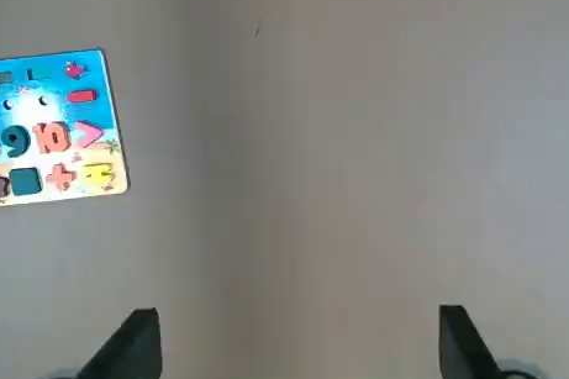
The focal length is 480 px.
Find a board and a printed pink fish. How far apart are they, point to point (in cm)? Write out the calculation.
Board: at (25, 126), depth ≈ 58.5 cm
Printed pink fish: at (74, 70), depth ≈ 57.3 cm
Difference across the image ≈ 9.5 cm
Depth difference = 58.5 - 57.3 = 1.2 cm
Distance = √(difference across the image² + depth difference²) = √(9.5² + 1.2²) = 9.6 cm
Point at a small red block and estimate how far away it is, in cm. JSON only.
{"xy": [79, 95], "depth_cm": 57.8}
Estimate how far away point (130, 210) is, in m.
0.61
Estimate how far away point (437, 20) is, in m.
0.56
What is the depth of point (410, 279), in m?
0.62
